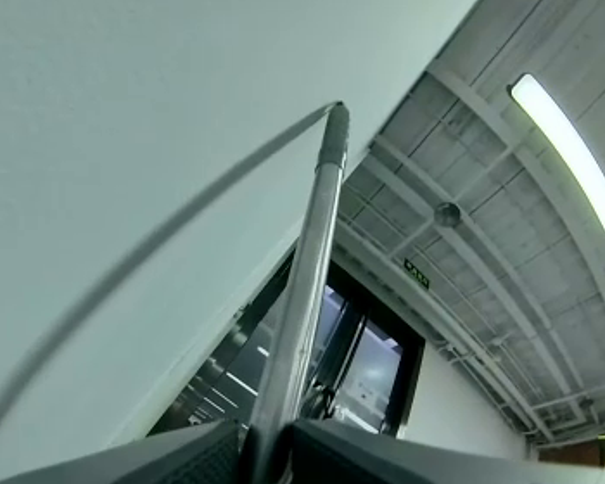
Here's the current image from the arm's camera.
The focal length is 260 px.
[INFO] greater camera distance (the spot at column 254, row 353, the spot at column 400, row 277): The spot at column 400, row 277
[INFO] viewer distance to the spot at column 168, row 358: 44 centimeters
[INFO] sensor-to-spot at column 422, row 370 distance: 256 centimeters
